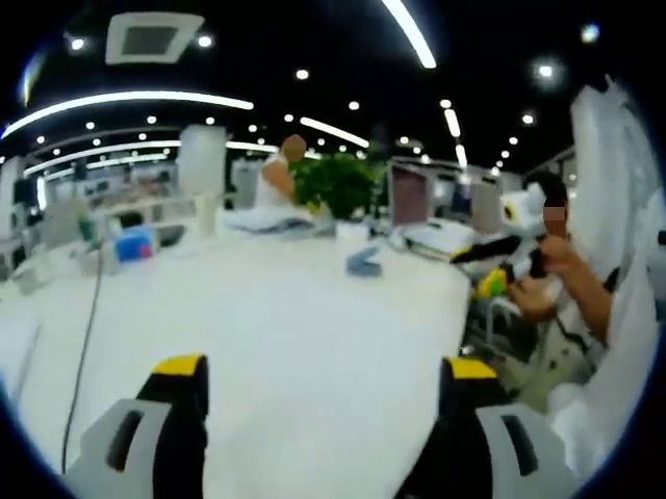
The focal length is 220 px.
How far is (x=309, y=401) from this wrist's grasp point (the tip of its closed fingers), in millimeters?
78

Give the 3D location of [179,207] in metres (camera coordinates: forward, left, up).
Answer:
(2.348, 1.973, 0.664)

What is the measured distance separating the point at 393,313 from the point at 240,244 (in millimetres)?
442

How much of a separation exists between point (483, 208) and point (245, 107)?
6.459 meters

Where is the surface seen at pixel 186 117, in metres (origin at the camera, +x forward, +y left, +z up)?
(3.661, 3.448, 3.350)

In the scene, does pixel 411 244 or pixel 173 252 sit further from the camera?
pixel 411 244

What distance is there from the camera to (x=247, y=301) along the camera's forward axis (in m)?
0.301

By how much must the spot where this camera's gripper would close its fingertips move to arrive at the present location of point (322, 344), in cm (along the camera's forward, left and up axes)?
(10.7, 0.8, -4.4)

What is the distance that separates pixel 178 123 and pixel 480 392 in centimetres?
606.0

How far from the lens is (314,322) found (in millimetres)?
270

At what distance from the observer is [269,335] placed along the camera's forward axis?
9.35 inches

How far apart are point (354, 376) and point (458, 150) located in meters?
6.192

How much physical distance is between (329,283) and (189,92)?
4383 mm

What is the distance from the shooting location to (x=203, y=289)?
0.316m

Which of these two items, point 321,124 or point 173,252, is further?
point 321,124

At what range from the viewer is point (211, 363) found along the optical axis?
18.0 cm

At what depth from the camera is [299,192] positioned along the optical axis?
2.364 ft

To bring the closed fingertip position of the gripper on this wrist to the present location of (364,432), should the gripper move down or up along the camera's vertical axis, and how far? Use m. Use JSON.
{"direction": "down", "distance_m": 0.081}

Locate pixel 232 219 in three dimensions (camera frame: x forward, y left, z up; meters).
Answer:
(0.829, 0.400, 0.156)

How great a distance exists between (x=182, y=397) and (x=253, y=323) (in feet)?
0.648

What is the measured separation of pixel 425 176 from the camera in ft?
3.027

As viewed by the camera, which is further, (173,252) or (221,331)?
(173,252)

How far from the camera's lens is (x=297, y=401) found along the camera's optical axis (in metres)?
0.155

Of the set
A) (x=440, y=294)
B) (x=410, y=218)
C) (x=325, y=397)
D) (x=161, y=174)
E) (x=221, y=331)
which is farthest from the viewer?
(x=161, y=174)

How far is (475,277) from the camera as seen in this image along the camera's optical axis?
17.99 inches

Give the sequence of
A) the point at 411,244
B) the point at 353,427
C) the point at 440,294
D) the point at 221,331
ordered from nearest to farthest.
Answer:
1. the point at 353,427
2. the point at 221,331
3. the point at 440,294
4. the point at 411,244

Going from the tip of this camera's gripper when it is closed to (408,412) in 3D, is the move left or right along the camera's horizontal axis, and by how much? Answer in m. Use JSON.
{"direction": "right", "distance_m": 0.067}
